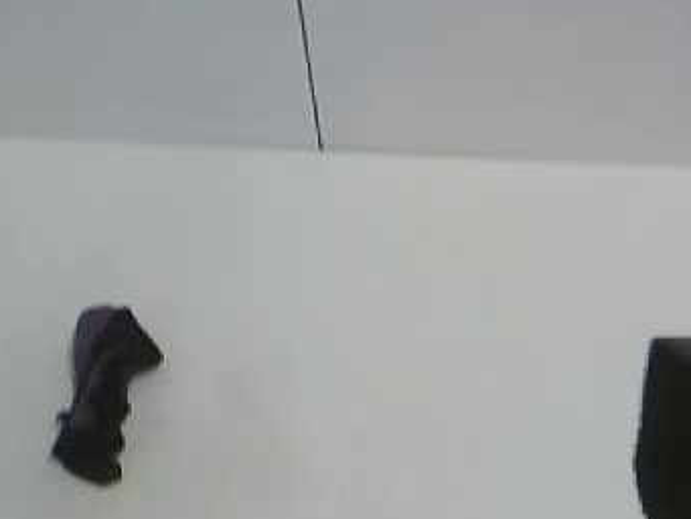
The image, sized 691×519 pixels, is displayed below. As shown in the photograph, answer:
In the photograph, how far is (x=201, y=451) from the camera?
62.8 cm

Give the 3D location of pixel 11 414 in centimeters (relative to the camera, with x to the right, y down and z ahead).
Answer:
(-21.1, 9.8, 65.4)

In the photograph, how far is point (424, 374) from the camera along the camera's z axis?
0.669 meters

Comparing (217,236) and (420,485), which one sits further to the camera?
(217,236)

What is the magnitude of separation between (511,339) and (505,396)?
4.8cm

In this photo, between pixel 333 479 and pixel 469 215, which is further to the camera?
pixel 469 215

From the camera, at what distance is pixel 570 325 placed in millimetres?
698

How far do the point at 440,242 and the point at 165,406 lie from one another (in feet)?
0.775

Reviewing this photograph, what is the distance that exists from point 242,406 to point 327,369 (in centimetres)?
6.0

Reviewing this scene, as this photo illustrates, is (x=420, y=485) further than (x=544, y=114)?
No

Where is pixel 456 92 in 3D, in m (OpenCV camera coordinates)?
(0.081, -0.122, 0.761)

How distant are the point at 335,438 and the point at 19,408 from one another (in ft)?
0.663

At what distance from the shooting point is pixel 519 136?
78.1 cm

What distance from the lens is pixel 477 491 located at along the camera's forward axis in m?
0.603

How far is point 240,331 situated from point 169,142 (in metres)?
0.223

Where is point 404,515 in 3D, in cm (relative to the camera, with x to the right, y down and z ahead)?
(3.1, 13.9, 59.2)

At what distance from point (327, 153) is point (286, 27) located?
0.414 ft

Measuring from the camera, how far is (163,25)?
0.766 m

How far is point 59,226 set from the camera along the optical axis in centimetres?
79.6

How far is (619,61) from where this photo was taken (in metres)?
0.723

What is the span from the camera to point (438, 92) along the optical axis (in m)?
0.763
